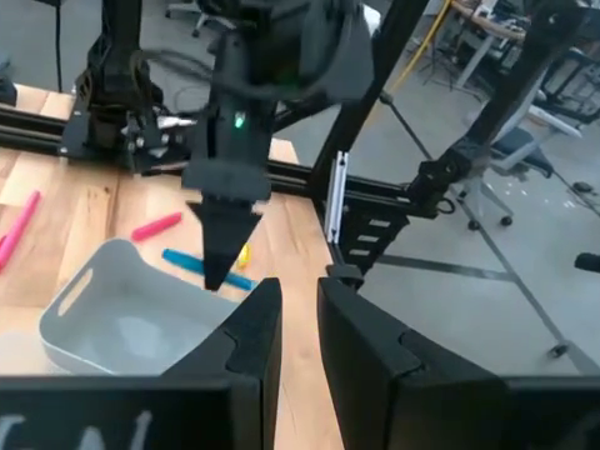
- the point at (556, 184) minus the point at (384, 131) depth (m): 0.69
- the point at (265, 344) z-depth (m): 0.07
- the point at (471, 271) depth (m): 2.37
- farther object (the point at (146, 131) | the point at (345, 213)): point at (345, 213)
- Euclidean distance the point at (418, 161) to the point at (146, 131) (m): 2.91
